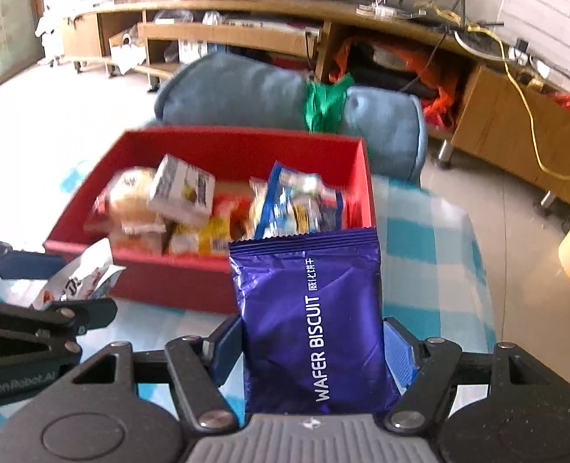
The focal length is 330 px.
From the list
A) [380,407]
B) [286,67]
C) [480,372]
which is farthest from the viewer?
[286,67]

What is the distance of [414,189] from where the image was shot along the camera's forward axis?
1.228ft

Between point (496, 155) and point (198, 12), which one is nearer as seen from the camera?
point (496, 155)

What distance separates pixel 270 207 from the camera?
0.264 meters

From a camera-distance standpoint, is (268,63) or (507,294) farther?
(268,63)

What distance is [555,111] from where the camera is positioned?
20.61 inches

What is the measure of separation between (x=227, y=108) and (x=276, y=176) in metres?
0.141

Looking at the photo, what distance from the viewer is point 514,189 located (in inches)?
33.27

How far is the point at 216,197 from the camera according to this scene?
32.9 centimetres

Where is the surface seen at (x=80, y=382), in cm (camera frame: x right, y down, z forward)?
(-5.3, 3.7, 6.4)

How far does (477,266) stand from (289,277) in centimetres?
27.1

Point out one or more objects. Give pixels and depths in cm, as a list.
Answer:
- red box (363, 179): 29.1 cm
- purple wafer biscuit pack (313, 315): 13.2 cm
- rolled blue cushion (264, 92): 38.9 cm

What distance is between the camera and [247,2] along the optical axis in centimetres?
73.8

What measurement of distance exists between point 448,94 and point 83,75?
171.2cm

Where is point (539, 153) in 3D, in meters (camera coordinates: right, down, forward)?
(0.621, -0.205, 0.606)

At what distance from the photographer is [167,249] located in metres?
0.297

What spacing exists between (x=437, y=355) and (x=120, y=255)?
0.216m

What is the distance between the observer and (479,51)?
587mm
